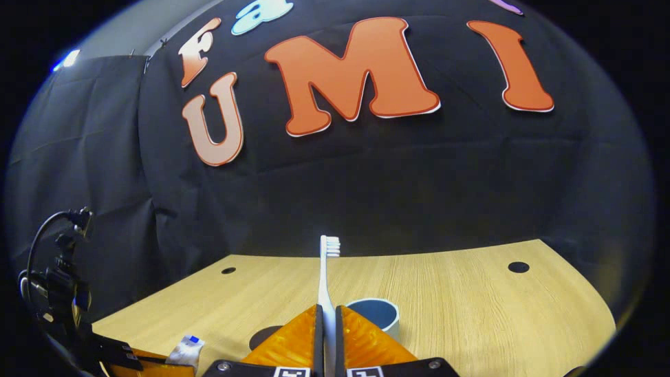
From the camera, how far is pixel (141, 167)?
Answer:
~65.4 cm
What's the distance to the cup at (373, 313) from the camera position?
Answer:
~24.4 cm
Depth to pixel (181, 285), please.
Answer:
~51.6 cm
the depth at pixel (213, 179)?
Answer:
~68.4 cm
Can you tell how far pixel (297, 213) is from the camera?
Answer:
~61.2 cm
Determine the distance from pixel (297, 213) to the cup at (373, 313).
Answer:
~41.5 cm
checking depth order, pixel (360, 84) or pixel (219, 135) nearer the camera?
Answer:
pixel (360, 84)
